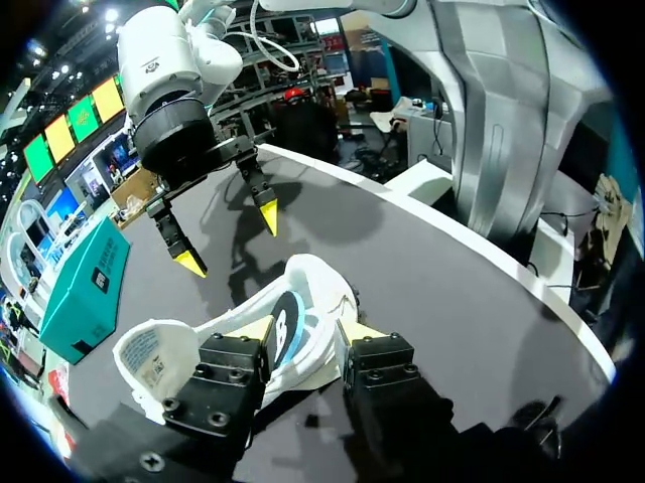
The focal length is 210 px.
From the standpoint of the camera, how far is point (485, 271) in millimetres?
215

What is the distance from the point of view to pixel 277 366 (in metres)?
0.12

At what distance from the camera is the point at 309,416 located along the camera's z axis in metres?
0.16

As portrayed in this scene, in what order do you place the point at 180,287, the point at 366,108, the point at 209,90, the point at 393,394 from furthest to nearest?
the point at 366,108
the point at 180,287
the point at 209,90
the point at 393,394

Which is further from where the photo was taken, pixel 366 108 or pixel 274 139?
pixel 366 108

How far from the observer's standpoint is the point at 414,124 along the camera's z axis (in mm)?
863

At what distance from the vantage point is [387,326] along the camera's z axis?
0.21m

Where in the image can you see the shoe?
[293,317]

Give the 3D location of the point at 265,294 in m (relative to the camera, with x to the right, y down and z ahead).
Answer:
(-0.041, 0.047, 0.176)

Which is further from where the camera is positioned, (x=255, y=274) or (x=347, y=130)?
(x=347, y=130)

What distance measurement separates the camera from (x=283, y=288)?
17.3 cm

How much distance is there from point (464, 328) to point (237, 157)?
0.993ft

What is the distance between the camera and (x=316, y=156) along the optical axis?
2.06 metres

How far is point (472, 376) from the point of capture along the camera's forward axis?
0.447ft

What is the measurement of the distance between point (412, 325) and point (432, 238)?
13.9 cm

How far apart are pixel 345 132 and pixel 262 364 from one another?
3.26m

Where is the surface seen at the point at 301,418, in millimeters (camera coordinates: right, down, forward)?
(-12, 178, 156)

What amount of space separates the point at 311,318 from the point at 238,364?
2.84 inches
